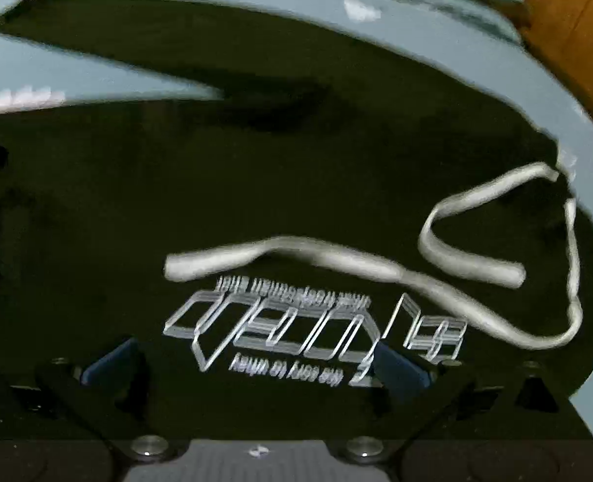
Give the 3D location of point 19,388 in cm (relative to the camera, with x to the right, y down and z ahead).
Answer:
(-7.0, 3.7, 6.7)

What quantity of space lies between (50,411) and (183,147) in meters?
0.18

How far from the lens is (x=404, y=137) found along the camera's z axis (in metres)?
0.27

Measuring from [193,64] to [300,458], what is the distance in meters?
0.33

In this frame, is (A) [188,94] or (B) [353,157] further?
(A) [188,94]

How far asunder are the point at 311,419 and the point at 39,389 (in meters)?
0.10

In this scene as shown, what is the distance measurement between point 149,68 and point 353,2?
1.607 ft

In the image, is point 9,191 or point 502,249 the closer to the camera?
point 9,191

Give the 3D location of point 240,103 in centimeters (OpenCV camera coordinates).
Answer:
(-3.9, -10.0, 25.1)

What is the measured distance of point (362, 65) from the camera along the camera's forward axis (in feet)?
1.19

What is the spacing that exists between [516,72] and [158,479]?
0.82 metres

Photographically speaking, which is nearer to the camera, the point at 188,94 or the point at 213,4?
the point at 188,94

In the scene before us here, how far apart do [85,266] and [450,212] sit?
0.734 ft

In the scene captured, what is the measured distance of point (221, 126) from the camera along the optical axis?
0.24m

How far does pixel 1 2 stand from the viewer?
17.66 inches

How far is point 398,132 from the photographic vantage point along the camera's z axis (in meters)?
0.27

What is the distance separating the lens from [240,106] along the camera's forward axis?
252mm

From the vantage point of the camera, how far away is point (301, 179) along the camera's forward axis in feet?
0.74

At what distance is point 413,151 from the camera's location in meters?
0.26

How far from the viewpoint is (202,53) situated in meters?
0.32

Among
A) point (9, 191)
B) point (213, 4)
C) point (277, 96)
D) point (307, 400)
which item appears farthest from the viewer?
point (213, 4)

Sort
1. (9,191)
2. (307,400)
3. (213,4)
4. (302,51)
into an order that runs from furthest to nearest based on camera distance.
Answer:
(213,4), (302,51), (9,191), (307,400)

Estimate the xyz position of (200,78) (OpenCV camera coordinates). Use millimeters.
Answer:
(-82, -145, 293)
